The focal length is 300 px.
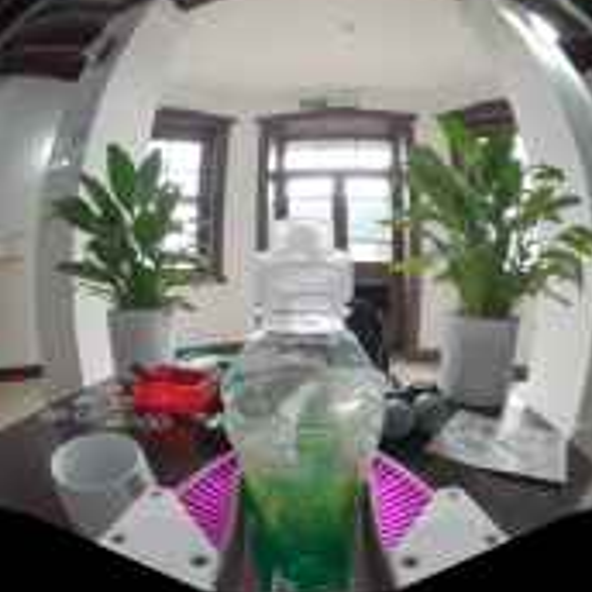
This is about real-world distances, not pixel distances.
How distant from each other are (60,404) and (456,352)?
73.7cm

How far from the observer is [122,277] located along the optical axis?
0.56 metres

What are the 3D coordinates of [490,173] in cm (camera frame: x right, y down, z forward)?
(33.8, -22.8, 41.5)

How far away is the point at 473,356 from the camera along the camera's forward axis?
43.3 cm

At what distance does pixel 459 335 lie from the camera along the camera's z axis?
0.45m

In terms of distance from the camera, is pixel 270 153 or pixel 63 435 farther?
pixel 270 153

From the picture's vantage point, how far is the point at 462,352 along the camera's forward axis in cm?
44.6

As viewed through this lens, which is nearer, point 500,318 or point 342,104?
point 500,318

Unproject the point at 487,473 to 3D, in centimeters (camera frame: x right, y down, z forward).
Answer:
(22.5, 20.0, 25.0)

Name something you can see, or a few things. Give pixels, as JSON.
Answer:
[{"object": "clear plastic bottle", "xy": [301, 411]}]

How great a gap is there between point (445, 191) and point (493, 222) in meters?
0.10

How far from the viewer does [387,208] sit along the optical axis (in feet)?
11.06

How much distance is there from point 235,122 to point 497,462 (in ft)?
12.90

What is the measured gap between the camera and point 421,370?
108.30 inches

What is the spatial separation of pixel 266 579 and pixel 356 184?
3.72 metres

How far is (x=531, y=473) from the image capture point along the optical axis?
21.8 cm

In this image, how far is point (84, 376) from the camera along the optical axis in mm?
1063

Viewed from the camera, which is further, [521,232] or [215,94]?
[215,94]
